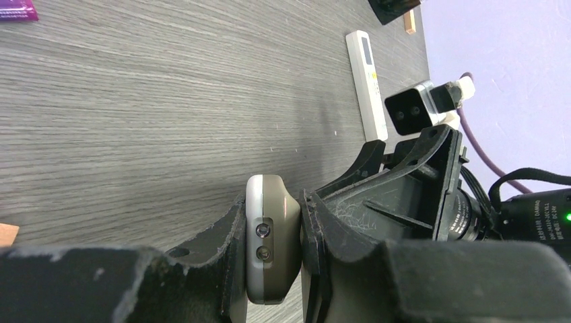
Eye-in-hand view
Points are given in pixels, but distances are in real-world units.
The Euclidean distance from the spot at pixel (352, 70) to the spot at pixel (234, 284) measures 361 millimeters.
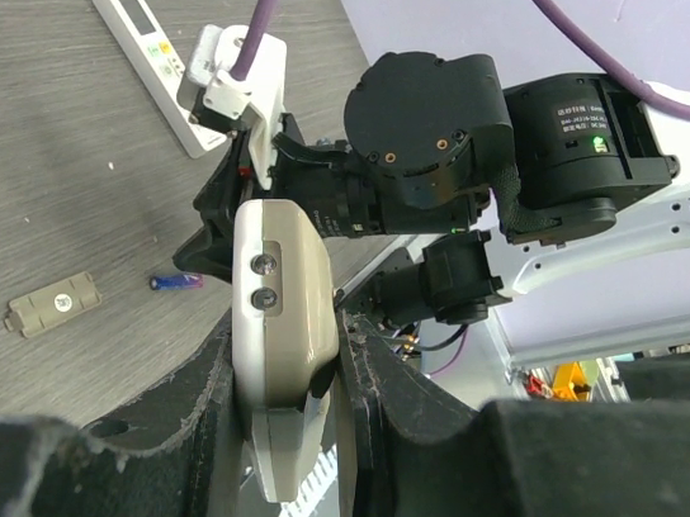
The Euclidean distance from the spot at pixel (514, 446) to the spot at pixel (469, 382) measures 754 millimeters.
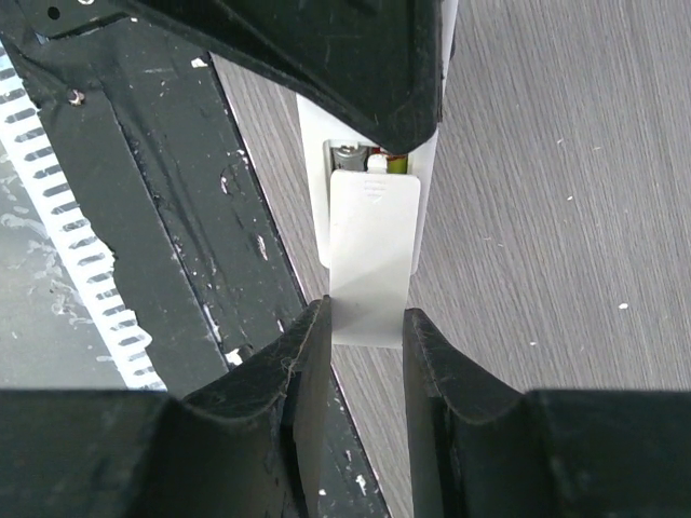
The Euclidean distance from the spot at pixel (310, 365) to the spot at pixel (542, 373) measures 250 millimeters.
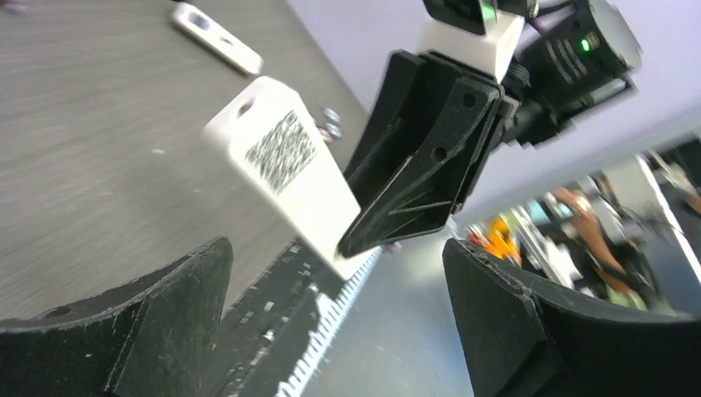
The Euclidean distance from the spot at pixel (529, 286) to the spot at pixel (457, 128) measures 123 millimeters.
